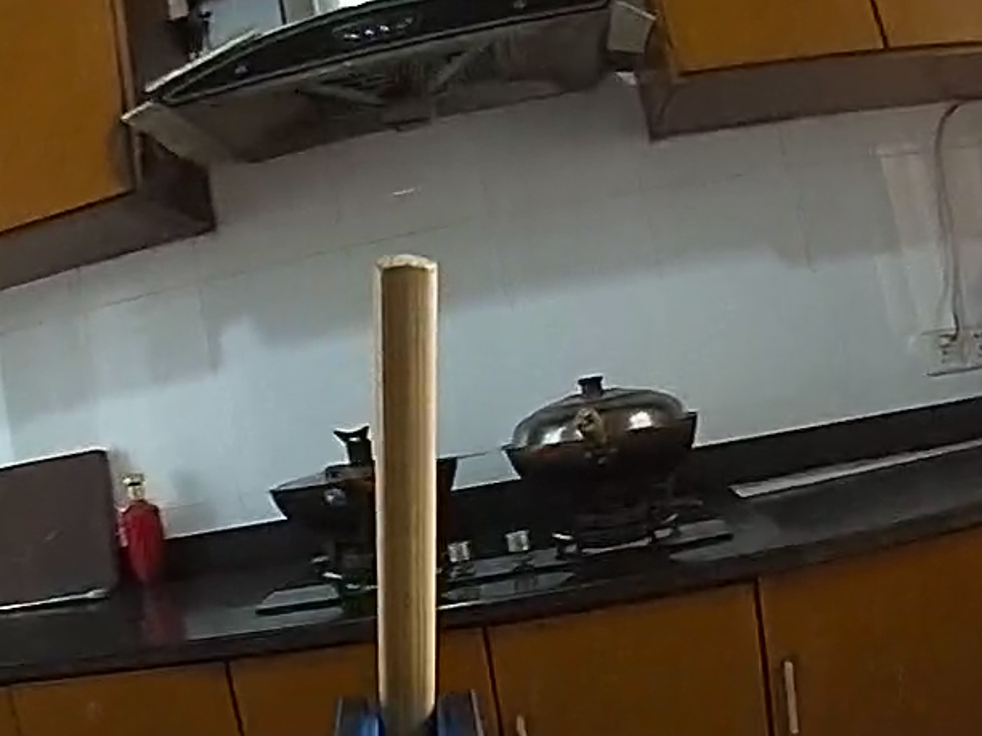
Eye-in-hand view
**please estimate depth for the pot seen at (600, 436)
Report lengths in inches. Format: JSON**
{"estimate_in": 59.0}

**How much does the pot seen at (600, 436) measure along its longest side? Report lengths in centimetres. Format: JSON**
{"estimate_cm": 29.1}

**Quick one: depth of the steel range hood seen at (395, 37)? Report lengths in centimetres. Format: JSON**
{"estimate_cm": 145.6}

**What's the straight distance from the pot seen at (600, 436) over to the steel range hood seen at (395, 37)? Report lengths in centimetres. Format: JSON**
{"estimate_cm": 70.6}

